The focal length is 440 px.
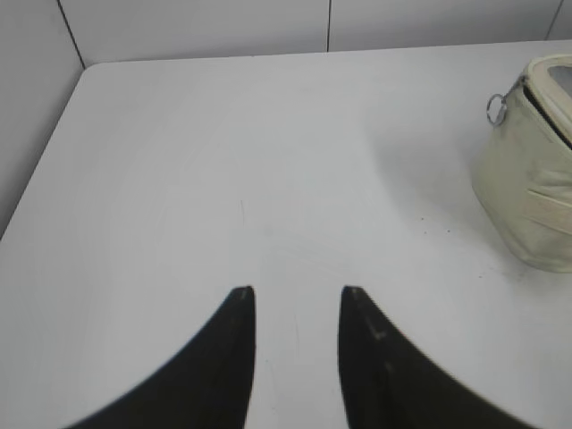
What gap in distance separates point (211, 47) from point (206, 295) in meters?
0.460

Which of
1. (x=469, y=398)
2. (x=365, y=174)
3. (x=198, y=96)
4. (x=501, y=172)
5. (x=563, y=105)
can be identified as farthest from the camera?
(x=198, y=96)

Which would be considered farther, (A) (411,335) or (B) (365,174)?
(B) (365,174)

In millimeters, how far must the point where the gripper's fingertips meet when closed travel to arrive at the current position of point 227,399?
42

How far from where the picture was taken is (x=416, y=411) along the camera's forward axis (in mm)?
66

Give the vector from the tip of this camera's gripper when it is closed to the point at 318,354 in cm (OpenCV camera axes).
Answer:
(2.5, 9.5, 25.3)

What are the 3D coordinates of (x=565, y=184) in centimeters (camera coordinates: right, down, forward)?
(22.8, -1.3, 36.3)

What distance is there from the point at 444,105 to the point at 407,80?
0.074 meters

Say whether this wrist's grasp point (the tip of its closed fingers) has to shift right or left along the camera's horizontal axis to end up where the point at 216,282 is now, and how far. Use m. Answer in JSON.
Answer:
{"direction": "left", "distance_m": 0.070}

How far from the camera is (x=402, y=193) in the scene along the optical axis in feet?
1.640

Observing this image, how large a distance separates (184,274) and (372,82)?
40.1cm

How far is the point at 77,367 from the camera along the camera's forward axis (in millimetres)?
374

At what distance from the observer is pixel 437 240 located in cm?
45.2

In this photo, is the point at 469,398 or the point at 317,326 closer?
the point at 469,398

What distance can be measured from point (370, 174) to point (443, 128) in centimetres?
13.3

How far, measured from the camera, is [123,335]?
1.284 ft

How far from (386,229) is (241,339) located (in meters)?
0.387

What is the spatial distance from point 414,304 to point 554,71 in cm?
24.5

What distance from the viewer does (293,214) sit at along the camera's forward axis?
0.482 metres

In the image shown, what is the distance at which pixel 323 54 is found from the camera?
2.344ft

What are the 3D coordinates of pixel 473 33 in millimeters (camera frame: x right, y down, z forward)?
(319, -283, 756)

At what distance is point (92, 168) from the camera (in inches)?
21.50

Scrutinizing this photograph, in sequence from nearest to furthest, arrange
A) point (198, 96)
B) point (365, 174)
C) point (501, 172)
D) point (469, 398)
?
1. point (469, 398)
2. point (501, 172)
3. point (365, 174)
4. point (198, 96)

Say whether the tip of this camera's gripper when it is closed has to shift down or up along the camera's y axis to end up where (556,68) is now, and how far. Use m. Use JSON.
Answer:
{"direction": "up", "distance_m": 0.154}

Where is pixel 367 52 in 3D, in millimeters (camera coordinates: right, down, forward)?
(132, -238, 713)

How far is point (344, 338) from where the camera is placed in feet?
0.351

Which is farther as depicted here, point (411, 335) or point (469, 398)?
point (411, 335)
